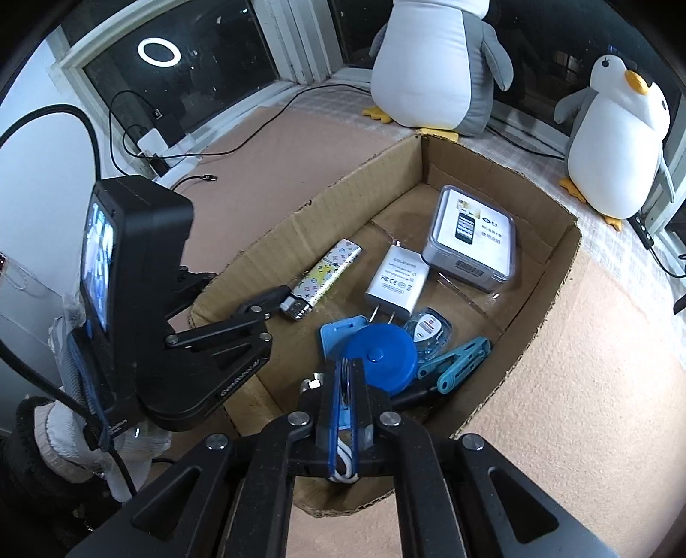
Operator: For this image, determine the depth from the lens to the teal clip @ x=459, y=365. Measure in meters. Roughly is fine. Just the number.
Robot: 0.15
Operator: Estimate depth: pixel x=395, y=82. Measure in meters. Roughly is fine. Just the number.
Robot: 0.26
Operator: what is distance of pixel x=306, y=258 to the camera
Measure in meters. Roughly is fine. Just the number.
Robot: 0.22
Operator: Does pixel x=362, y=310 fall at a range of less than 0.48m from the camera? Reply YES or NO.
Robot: YES
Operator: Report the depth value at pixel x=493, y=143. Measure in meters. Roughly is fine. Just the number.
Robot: 0.28
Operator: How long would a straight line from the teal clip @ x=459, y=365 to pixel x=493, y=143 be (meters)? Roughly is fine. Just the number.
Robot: 0.32
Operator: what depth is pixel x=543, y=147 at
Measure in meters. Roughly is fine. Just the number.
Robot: 0.26
